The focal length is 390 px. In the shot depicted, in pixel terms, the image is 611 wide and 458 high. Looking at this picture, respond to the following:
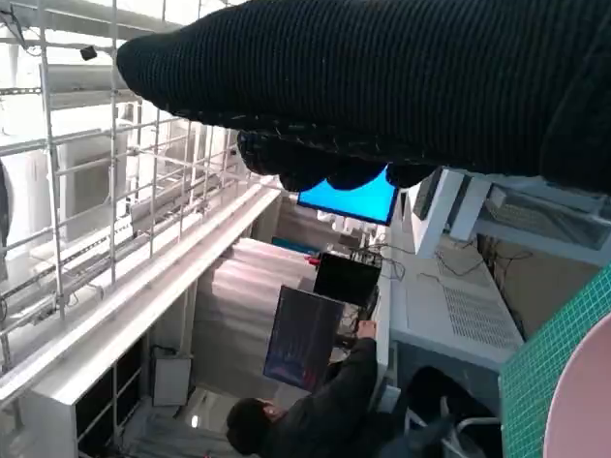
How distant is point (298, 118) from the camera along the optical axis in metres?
0.067

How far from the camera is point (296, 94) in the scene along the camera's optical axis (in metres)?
0.065

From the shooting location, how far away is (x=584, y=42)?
0.050m

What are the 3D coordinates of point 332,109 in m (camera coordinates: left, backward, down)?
(-0.004, -0.064, -0.020)

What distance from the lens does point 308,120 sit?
67 millimetres

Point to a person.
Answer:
(314, 407)

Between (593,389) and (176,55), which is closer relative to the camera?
(176,55)

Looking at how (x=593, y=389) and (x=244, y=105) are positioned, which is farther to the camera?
(x=593, y=389)

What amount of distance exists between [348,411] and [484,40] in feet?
4.432

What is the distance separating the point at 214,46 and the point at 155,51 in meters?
0.014

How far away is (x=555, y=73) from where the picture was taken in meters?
0.052

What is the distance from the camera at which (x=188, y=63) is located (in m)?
0.071

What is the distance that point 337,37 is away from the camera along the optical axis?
0.200 ft

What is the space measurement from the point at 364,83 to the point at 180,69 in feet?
0.113

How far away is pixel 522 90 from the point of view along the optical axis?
0.178ft

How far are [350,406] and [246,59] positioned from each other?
134.5 centimetres

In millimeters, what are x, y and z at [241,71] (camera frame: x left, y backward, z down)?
(11, -67, -27)
